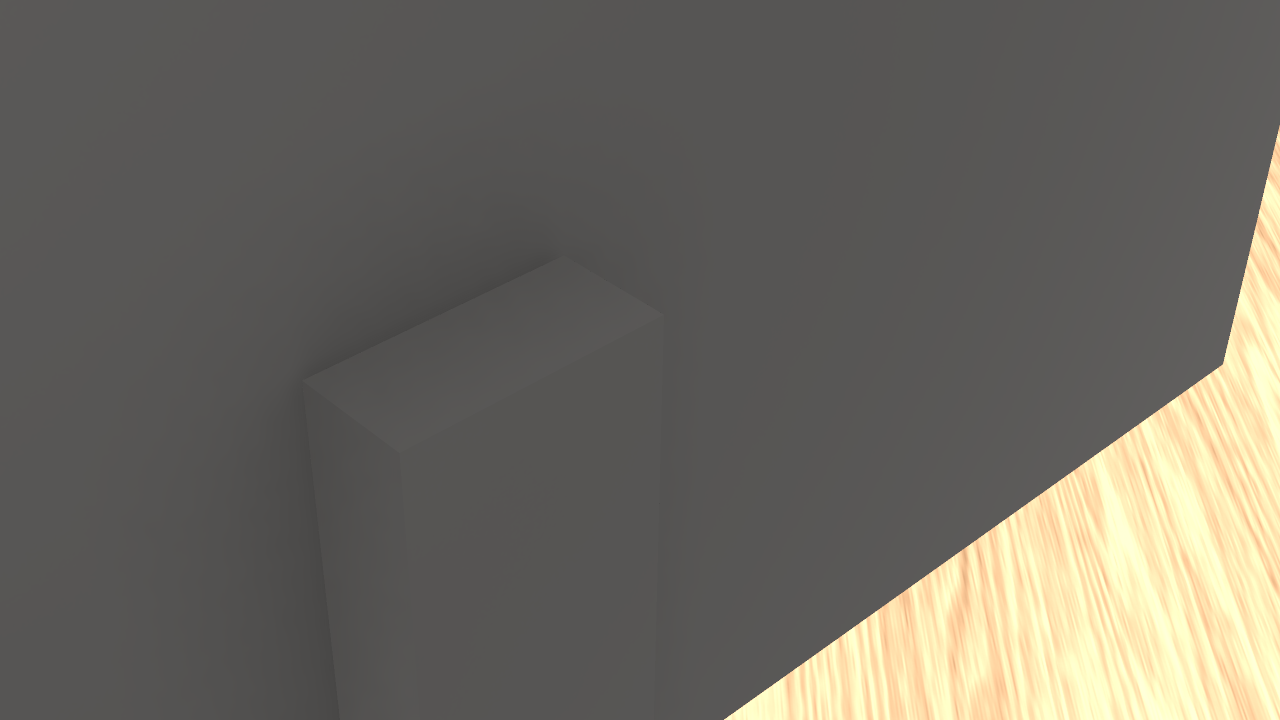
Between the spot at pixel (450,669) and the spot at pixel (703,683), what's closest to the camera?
Weighing the spot at pixel (450,669) against the spot at pixel (703,683) for camera distance, the nearer is the spot at pixel (450,669).
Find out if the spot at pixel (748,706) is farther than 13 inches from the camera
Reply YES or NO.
YES
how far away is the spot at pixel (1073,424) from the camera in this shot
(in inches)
The distance from the camera to the spot at pixel (1073,424) is 20.0 inches.
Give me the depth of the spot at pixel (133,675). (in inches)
The distance from the camera to the spot at pixel (133,675) is 11.8 inches.
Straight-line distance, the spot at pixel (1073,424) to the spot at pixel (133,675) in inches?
distance from the spot at pixel (1073,424) to the spot at pixel (133,675) is roughly 11.4 inches
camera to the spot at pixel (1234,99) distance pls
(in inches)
The spot at pixel (1234,99) appears at a camera distance of 19.3 inches.
